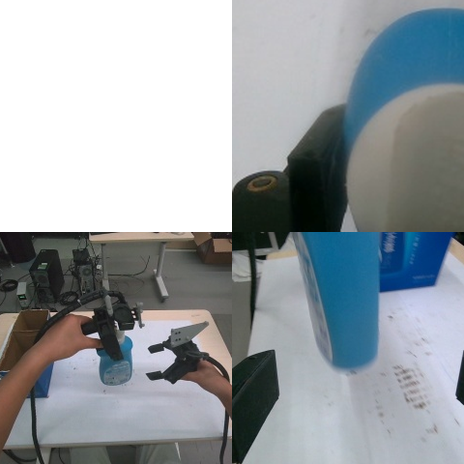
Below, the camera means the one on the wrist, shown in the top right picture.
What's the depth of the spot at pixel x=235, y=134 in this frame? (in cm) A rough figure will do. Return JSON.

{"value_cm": 42}

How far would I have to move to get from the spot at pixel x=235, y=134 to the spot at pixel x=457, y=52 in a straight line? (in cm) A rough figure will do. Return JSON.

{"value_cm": 39}

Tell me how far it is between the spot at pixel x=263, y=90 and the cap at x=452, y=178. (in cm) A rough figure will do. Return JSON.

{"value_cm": 36}

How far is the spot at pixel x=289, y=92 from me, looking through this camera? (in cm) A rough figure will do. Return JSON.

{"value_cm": 39}

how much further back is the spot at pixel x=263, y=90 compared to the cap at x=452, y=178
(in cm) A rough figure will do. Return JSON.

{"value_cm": 34}

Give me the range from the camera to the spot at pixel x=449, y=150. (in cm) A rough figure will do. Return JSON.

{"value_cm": 6}

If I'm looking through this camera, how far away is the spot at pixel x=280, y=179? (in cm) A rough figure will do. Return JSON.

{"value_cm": 8}

